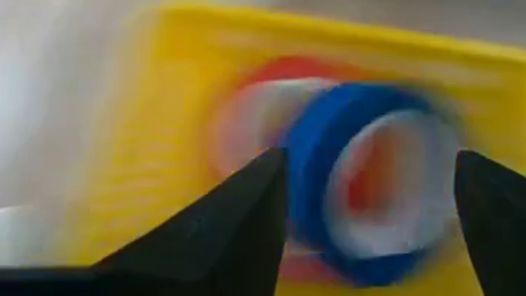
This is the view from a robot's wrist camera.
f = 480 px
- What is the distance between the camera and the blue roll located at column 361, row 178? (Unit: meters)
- Looks like 0.150 meters.
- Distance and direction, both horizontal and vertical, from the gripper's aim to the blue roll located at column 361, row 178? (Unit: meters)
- Go 0.000 meters to the left and 0.023 meters down.
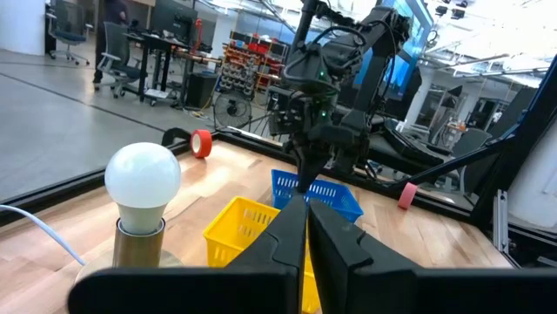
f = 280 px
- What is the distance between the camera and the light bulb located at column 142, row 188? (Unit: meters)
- Looks like 0.210 meters.
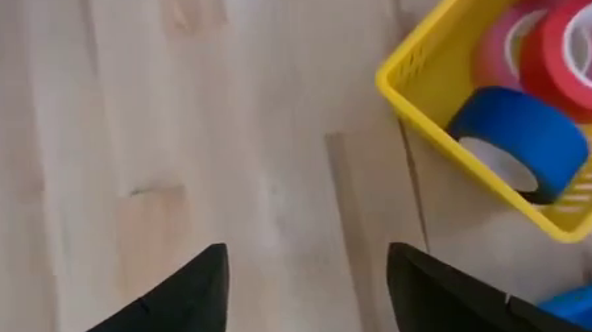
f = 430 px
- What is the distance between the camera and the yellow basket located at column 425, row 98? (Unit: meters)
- Looks like 0.244 meters.
